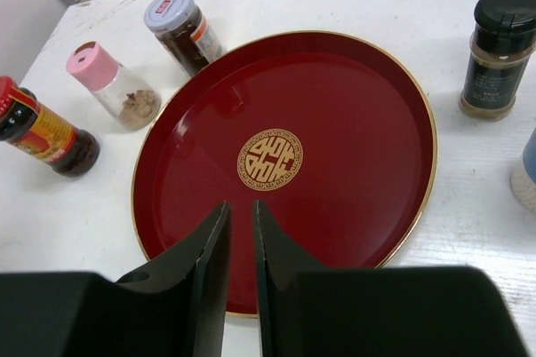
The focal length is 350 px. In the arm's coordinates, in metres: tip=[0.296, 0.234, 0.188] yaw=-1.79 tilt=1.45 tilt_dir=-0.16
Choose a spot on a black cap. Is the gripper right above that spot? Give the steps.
Black cap: at (505, 11)
Where the gripper would land: (327, 289)
Offset right in the image ≈ 0.153 m
Offset up in the image ≈ 0.132 m
Image right, in the arm's axes = (cos(yaw), sin(yaw)) = (cos(-1.79), sin(-1.79)) = (-0.217, -0.976)
Image up, in the arm's axes = (-sin(yaw), cos(yaw)) = (0.976, -0.217)
Move = offset right × image right + offset up × image up = 0.153 × (-0.217, -0.976) + 0.132 × (0.976, -0.217) = (0.096, -0.178) m
Goal = tip + move = (0.296, 0.234) + (0.096, -0.178) = (0.392, 0.056) m
Distance to move = √(0.096² + (-0.178)²) = 0.202 m
Lined up (within 0.02 m)? 0.202 ≥ 0.02, so no
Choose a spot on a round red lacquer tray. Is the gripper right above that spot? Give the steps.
Round red lacquer tray: at (308, 122)
Where the gripper would land: (327, 289)
Offset right in the image ≈ 0.001 m
Offset up in the image ≈ 0.162 m
Image right, in the arm's axes = (cos(yaw), sin(yaw)) = (cos(-1.79), sin(-1.79)) = (-0.217, -0.976)
Image up, in the arm's axes = (-sin(yaw), cos(yaw)) = (0.976, -0.217)
Move = offset right × image right + offset up × image up = 0.001 × (-0.217, -0.976) + 0.162 × (0.976, -0.217) = (0.158, -0.036) m
Goal = tip + move = (0.296, 0.234) + (0.158, -0.036) = (0.454, 0.198) m
Distance to move = √(0.158² + (-0.036)²) = 0.162 m
Lined up (within 0.02 m)? 0.162 ≥ 0.02, so no
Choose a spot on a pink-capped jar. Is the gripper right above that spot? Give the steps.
Pink-capped jar: at (125, 96)
Where the gripper would land: (327, 289)
Offset right in the image ≈ -0.205 m
Offset up in the image ≈ 0.232 m
Image right, in the arm's axes = (cos(yaw), sin(yaw)) = (cos(-1.79), sin(-1.79)) = (-0.217, -0.976)
Image up, in the arm's axes = (-sin(yaw), cos(yaw)) = (0.976, -0.217)
Move = offset right × image right + offset up × image up = -0.205 × (-0.217, -0.976) + 0.232 × (0.976, -0.217) = (0.271, 0.150) m
Goal = tip + move = (0.296, 0.234) + (0.271, 0.150) = (0.567, 0.384) m
Distance to move = √(0.271² + 0.150²) = 0.310 m
Lined up (within 0.02 m)? 0.310 ≥ 0.02, so no
